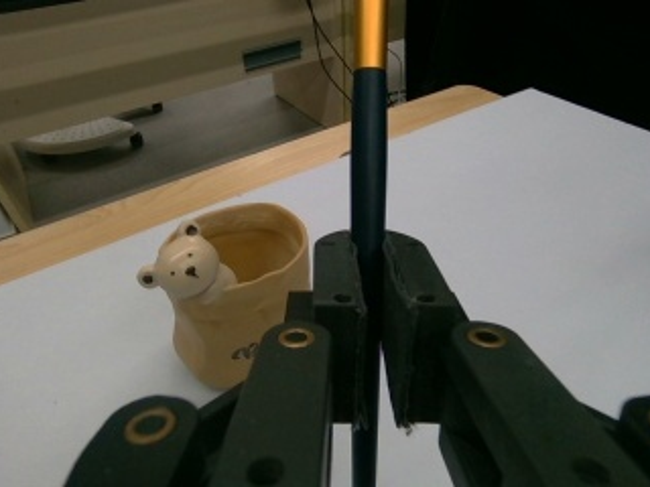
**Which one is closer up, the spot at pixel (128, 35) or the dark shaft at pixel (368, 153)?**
the dark shaft at pixel (368, 153)

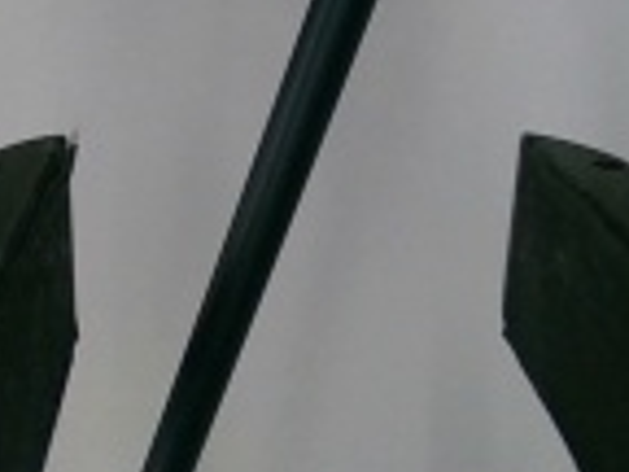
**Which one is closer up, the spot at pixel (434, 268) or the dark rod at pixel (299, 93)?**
the dark rod at pixel (299, 93)

